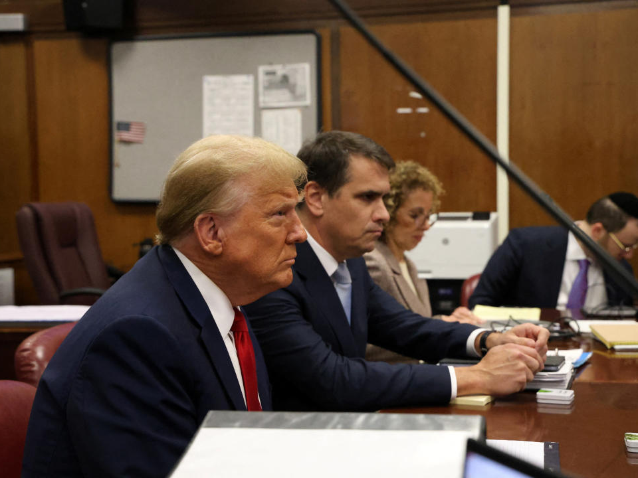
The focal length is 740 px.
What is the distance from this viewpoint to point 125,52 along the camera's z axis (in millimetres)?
5481

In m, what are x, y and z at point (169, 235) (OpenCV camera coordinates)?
(-0.26, -0.01, 1.27)

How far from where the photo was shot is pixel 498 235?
4891 mm

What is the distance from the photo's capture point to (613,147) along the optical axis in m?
4.74

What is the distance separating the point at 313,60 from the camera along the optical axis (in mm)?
5148

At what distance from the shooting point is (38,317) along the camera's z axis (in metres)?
2.75

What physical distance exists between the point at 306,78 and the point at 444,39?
97 centimetres

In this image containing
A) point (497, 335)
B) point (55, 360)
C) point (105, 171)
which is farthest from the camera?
point (105, 171)

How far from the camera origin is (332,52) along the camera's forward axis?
16.8 feet

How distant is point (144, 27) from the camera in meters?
5.46

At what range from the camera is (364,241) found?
203 centimetres

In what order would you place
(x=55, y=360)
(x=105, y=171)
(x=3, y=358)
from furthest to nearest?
(x=105, y=171) > (x=3, y=358) > (x=55, y=360)

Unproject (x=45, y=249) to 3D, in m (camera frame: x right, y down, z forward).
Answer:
(-1.57, 0.06, 4.23)

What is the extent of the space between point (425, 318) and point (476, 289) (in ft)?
4.00

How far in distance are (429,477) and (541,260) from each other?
2.97m

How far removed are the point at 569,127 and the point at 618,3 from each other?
82 cm

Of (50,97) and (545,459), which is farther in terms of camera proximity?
(50,97)

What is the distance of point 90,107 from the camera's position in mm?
5629

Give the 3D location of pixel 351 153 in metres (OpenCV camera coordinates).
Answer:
(0.09, -0.24, 2.04)

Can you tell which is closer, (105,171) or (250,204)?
(250,204)

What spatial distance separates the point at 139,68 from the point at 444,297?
9.21ft

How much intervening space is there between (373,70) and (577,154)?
1461mm

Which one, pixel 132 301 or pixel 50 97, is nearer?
pixel 132 301
